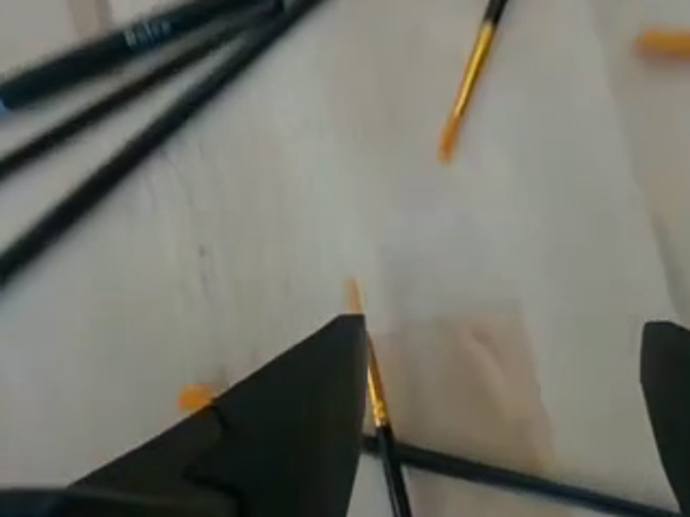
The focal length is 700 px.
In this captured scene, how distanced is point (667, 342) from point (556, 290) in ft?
0.31

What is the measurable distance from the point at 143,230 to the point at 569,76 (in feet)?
0.40

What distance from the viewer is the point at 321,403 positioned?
82 millimetres

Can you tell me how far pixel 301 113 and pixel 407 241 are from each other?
0.04 meters

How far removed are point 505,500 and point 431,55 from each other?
12.2cm

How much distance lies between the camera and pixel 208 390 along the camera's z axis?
0.18 meters

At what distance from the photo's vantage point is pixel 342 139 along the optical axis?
7.44 inches

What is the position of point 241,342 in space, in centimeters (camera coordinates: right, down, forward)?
(-2.5, 2.1, 18.4)

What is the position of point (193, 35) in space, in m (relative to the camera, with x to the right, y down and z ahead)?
(-0.039, -0.059, 0.189)

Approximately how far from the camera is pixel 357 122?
0.19 metres

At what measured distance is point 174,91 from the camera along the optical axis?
0.19 m

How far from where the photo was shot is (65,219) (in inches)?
7.21

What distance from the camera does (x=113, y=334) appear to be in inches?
7.21

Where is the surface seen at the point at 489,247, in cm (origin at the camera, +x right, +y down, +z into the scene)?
(4.0, -0.3, 18.7)

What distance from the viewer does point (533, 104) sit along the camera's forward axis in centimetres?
19.1

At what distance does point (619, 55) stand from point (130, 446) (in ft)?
0.55

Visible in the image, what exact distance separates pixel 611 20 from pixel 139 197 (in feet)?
0.46

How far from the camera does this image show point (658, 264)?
188mm
